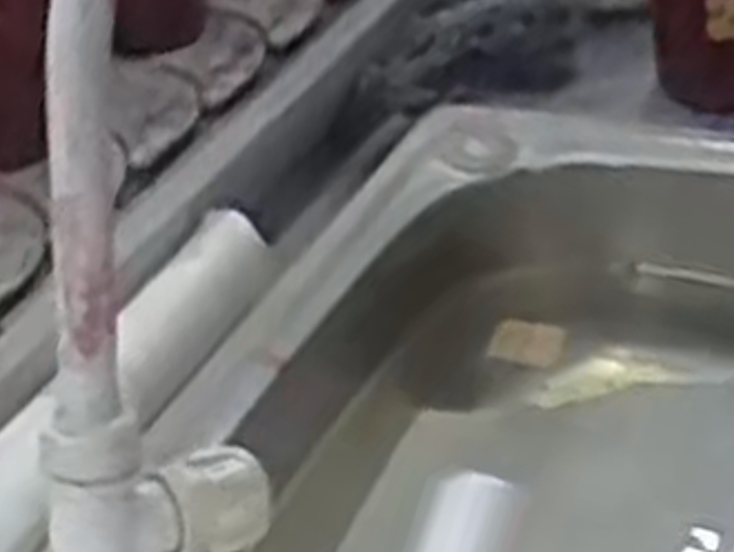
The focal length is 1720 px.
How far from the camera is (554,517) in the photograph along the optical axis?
2.590ft

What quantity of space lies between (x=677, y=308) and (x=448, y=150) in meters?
0.148

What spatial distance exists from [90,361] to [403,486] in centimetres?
25.9

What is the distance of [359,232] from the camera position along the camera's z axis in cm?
89.4

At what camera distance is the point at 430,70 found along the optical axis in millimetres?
969

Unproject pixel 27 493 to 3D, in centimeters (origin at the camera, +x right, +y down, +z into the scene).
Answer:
(-13.2, 8.4, 65.9)

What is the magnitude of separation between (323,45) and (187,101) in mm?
88

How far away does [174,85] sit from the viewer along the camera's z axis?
0.965m

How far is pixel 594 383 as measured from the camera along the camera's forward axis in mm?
905

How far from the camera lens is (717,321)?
36.23 inches

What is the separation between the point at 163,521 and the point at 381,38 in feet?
1.386

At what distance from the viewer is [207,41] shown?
1015mm

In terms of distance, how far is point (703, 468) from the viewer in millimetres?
809

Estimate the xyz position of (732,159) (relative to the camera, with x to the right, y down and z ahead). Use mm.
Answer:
(188, -60, 913)

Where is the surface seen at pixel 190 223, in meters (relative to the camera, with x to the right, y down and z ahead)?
(-0.088, -0.026, 0.851)

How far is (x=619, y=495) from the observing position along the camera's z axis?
79.9cm

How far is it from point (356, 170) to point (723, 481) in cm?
28.9
